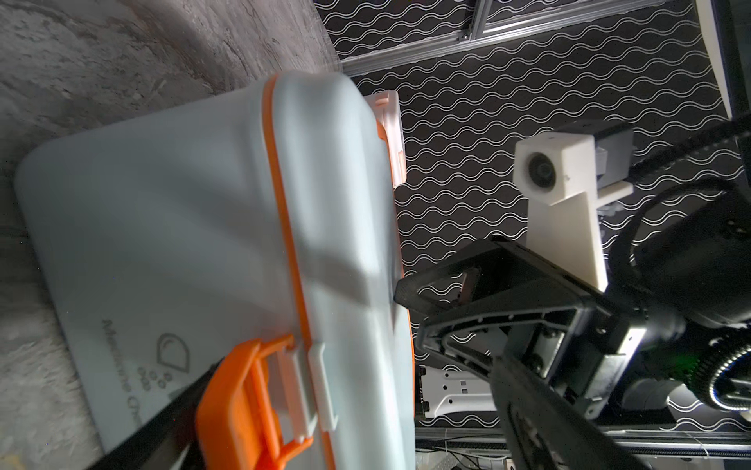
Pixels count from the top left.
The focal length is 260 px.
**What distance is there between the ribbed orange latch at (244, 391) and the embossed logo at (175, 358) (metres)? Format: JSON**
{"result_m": 0.064}

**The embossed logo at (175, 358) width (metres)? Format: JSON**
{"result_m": 0.016}

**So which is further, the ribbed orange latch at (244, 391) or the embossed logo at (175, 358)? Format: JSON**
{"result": "embossed logo"}

